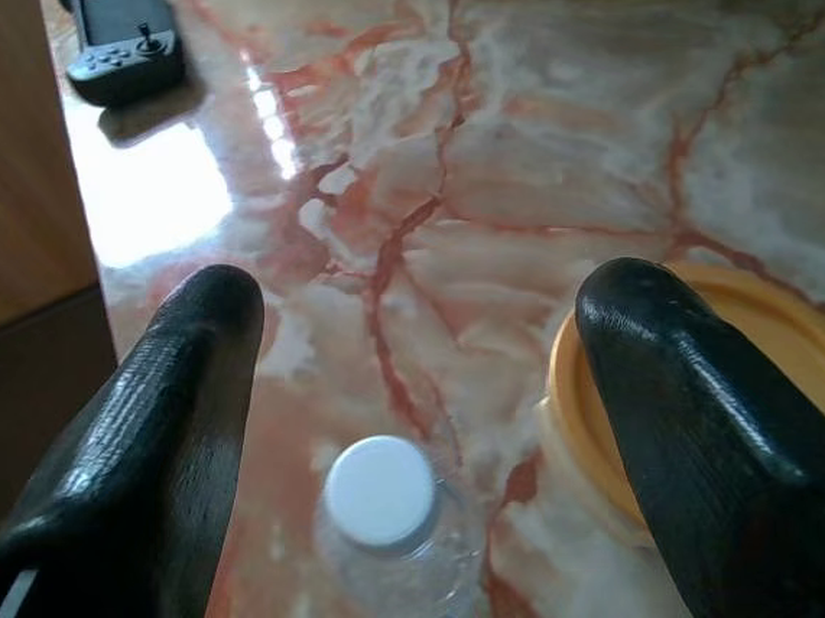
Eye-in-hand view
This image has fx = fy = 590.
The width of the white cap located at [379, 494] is 2.9 cm.
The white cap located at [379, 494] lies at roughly 15.1 cm from the camera.
